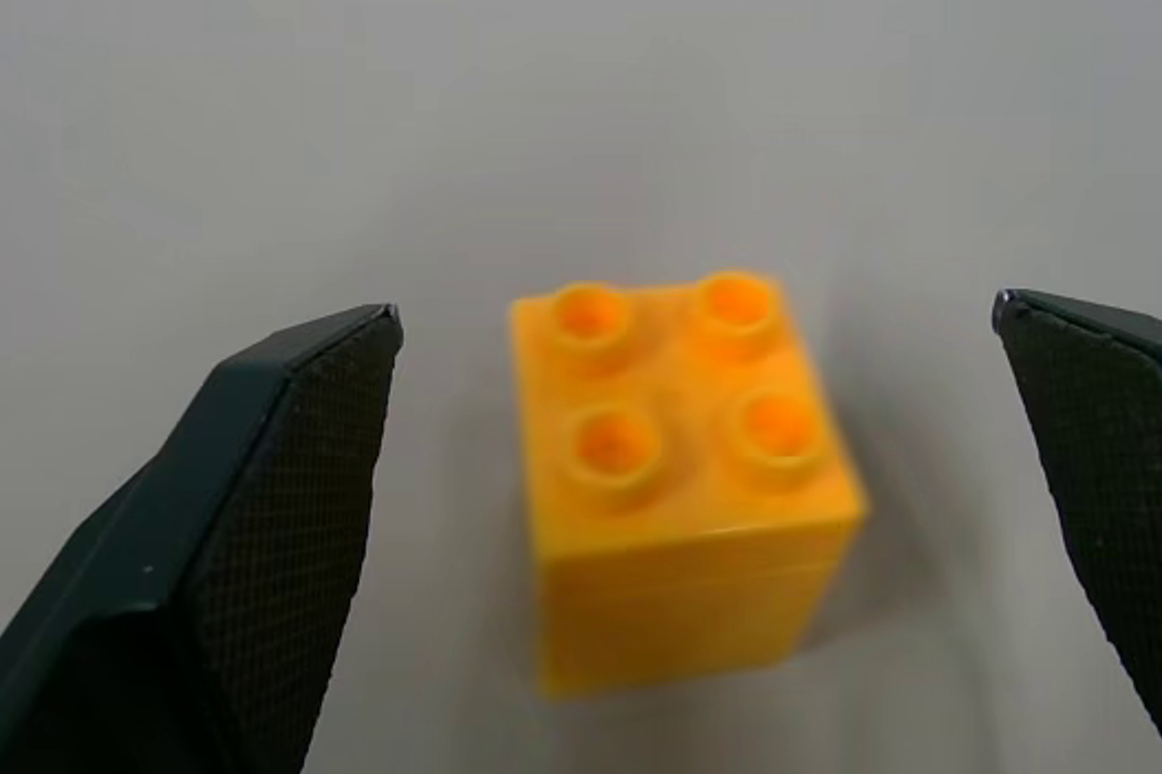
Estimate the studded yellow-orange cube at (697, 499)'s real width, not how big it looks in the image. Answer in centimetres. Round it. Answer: 4 cm.
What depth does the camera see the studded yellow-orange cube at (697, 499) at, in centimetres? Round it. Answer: 9 cm.
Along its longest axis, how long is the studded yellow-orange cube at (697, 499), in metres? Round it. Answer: 0.05 m.
